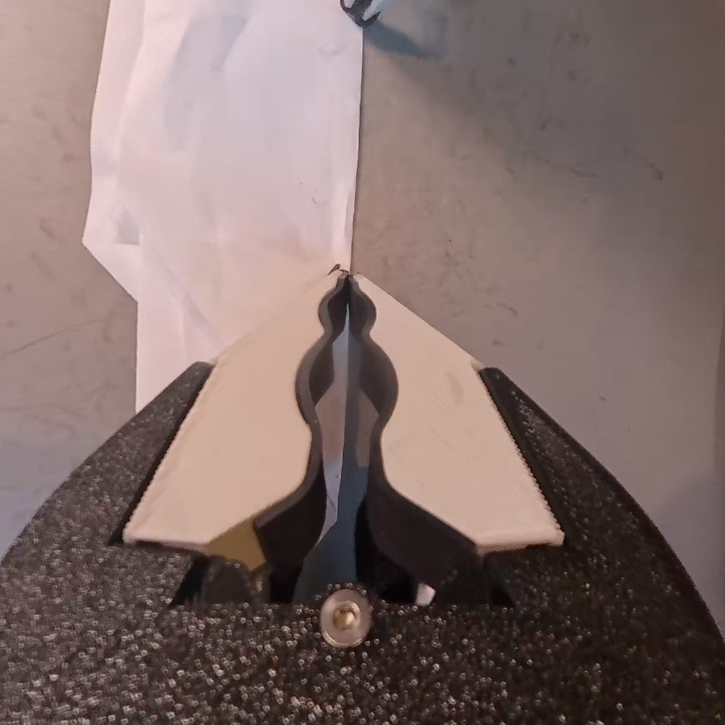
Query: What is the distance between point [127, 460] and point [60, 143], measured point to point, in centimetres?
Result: approximately 10.2 centimetres
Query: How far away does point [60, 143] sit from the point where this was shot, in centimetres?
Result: approximately 12.2 centimetres
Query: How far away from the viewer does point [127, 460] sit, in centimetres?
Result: approximately 7.6 centimetres
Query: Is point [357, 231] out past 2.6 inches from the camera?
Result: yep
